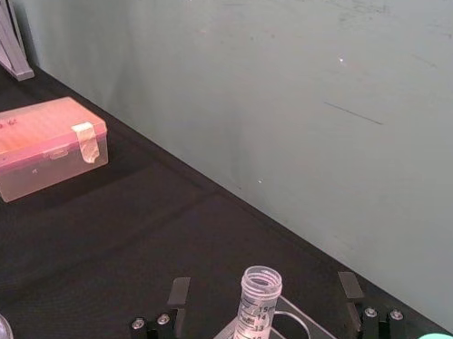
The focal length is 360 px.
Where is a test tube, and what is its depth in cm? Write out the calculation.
Position in the image: (256, 311)
Opposite edges: (238, 313), (273, 319)
Size in the image = sqrt((273 - 238)^2 + (319 - 313)^2) = 36 px
Actual size ≈ 1.6 cm
Distance = focal length * actual size / size in the image = 360 * 1.6 / 36 = 16.0 cm
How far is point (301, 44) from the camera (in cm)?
66.0
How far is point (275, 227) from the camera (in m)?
0.369
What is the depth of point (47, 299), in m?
0.279
